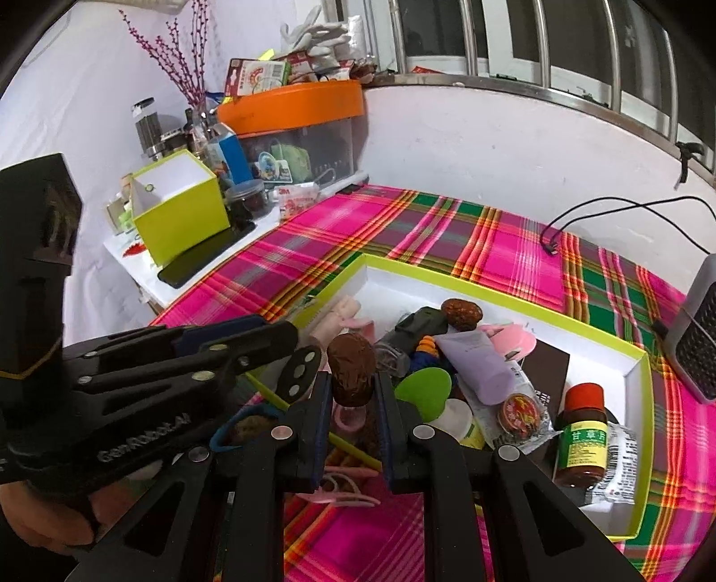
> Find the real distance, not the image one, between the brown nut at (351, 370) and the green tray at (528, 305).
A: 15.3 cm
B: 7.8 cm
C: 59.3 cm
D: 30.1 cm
A
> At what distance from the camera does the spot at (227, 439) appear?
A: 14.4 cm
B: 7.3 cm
A
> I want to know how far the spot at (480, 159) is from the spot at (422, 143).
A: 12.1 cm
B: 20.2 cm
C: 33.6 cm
A
